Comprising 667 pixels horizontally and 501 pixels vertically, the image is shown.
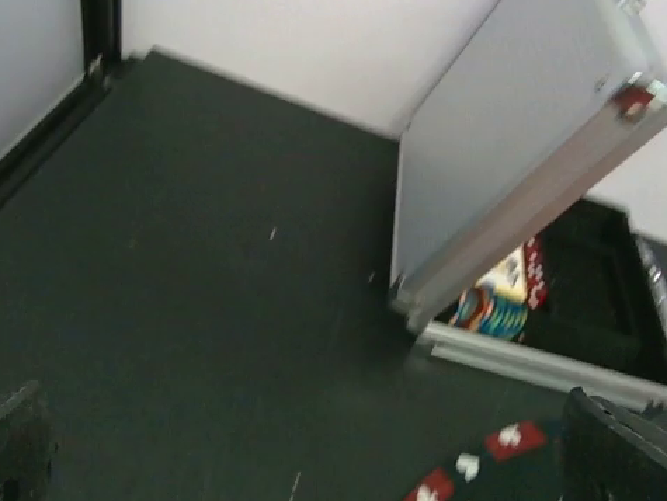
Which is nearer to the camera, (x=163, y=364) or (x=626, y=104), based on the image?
(x=626, y=104)

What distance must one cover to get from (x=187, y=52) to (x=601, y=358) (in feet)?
1.548

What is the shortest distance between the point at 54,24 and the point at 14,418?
1.619ft

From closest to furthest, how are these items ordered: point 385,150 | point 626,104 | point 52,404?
point 626,104 → point 52,404 → point 385,150

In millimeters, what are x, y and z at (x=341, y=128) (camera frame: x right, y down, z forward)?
(8, -123, 554)

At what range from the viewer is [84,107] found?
49.2 cm

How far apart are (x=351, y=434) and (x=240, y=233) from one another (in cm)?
17.2

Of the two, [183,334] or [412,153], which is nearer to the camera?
[183,334]

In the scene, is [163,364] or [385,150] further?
[385,150]

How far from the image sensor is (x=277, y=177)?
483 mm

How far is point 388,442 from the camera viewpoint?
35.9 cm

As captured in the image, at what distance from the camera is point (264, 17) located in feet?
1.645

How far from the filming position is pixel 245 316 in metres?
0.386

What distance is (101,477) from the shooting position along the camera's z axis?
0.975 ft

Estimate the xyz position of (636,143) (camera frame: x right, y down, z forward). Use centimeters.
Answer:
(13.8, -4.9, 25.4)

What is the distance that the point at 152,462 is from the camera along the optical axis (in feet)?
1.017

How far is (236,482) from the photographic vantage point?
0.317 meters

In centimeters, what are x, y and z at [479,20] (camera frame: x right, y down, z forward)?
(12.2, -19.4, 46.1)

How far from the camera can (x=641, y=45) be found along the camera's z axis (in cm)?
26.1

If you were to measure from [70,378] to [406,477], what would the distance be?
8.43 inches

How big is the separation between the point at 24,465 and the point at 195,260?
0.324 metres

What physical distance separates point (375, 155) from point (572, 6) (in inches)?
10.17

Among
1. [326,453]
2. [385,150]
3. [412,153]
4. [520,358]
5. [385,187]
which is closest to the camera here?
[326,453]
